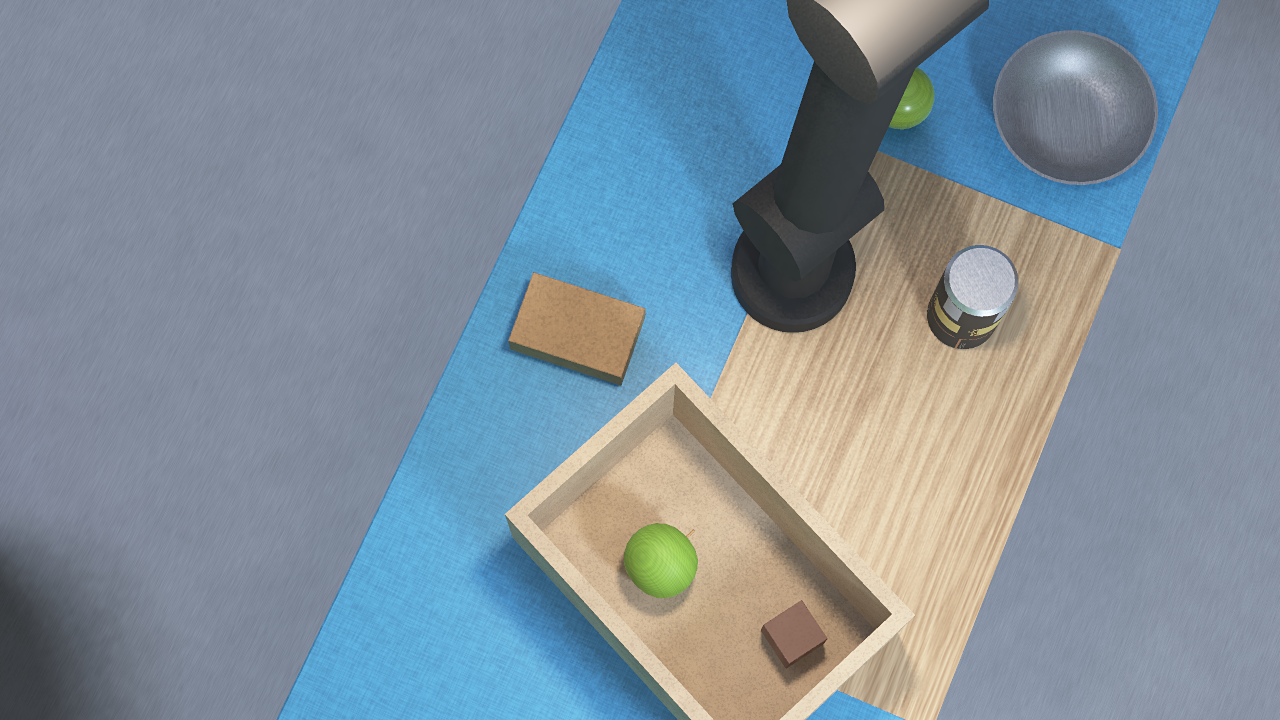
Checking: how far is the cube near (793, 634) from my camera right now? Reply in plain English. Measured from the camera, the cube near (793, 634) is 1.85 metres away.
Is the camera more than 0.9 metres away from the can near (972, 296)? Write 1 for yes and 0 for no. 1
what depth is the box near (577, 328) at
Reply in plain English. The distance from the camera to the box near (577, 328) is 1.94 metres.
Less than 0.92 metres between the lens and the bowl near (1075, 107)? Write 1 for yes and 0 for no. 0
Give the 3D distance separating the cube near (793, 634) and the can near (972, 296). Reply in plain English. The Euclidean distance from the cube near (793, 634) to the can near (972, 296) measures 0.34 metres.
